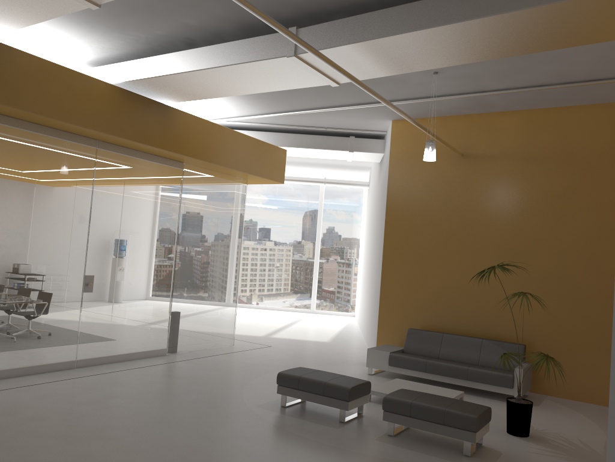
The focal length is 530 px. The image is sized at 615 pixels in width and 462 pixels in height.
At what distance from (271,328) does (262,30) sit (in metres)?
8.50

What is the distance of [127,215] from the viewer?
27.0 feet

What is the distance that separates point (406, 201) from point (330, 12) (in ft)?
14.9

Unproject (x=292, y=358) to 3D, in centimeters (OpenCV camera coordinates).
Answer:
(-26, 229, 955)

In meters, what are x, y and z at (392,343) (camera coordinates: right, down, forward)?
(1.53, 2.03, 9.58)

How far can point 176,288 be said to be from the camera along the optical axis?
30.0 ft

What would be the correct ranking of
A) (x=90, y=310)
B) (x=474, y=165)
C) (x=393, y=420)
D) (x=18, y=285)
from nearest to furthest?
(x=393, y=420)
(x=18, y=285)
(x=90, y=310)
(x=474, y=165)

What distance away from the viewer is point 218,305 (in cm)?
1007

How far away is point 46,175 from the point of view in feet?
23.4

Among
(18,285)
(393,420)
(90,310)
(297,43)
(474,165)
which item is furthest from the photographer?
(474,165)

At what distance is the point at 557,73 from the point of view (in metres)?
7.05

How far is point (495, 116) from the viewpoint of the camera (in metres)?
8.96

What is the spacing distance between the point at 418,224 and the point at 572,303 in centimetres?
276

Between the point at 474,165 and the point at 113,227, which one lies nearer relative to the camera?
the point at 113,227

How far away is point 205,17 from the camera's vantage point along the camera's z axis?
6202 millimetres

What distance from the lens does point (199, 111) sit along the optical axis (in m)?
10.4

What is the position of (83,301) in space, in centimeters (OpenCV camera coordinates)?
(-322, 101, 766)

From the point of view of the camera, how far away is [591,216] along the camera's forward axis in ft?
26.4

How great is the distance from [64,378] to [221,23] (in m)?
4.93

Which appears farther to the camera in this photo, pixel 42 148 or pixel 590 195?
pixel 590 195

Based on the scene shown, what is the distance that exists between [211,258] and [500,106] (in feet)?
18.6

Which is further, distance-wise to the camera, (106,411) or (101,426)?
(106,411)

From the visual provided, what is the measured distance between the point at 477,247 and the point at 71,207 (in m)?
6.35
